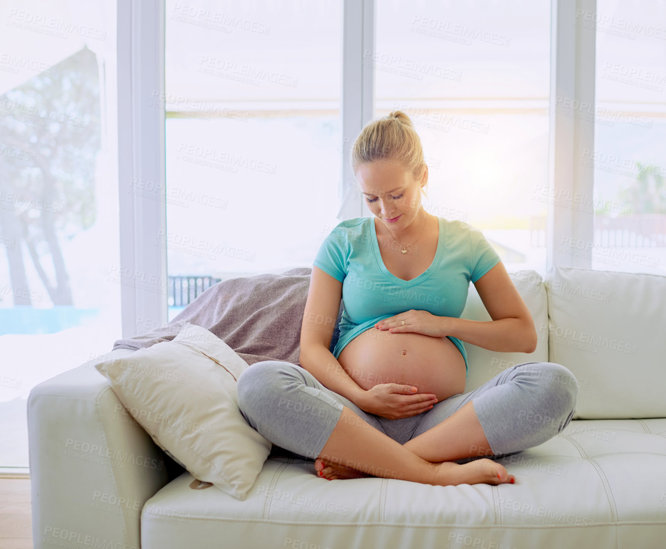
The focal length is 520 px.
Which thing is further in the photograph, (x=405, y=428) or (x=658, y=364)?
(x=658, y=364)

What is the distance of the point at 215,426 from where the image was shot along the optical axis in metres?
1.08

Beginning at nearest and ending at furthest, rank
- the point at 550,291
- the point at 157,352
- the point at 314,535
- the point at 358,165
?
1. the point at 314,535
2. the point at 157,352
3. the point at 358,165
4. the point at 550,291

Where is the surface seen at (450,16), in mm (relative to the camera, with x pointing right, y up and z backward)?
(499, 1091, -2201)

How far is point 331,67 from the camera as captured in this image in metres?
2.23

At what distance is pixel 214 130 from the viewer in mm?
2258

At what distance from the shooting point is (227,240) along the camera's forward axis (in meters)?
2.28

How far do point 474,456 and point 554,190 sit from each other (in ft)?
4.70

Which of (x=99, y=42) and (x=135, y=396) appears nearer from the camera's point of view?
(x=135, y=396)

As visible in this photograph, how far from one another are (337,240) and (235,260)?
35.8 inches

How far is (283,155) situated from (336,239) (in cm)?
90

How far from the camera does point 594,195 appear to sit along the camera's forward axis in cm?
220

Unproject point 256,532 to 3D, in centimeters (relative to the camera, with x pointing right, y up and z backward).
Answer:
(-14, -49, -98)

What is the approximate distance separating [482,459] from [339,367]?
1.38 ft

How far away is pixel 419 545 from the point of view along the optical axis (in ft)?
3.14

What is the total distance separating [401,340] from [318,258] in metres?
0.34

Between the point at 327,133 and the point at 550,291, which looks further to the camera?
the point at 327,133

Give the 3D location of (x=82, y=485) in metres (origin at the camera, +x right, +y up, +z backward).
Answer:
(-0.49, -0.41, -1.01)

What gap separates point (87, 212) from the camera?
2248 millimetres

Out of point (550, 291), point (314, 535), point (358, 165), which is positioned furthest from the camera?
point (550, 291)

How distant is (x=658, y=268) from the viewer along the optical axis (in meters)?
2.22

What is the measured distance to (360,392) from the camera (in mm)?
1263

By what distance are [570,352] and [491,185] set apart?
2.88ft
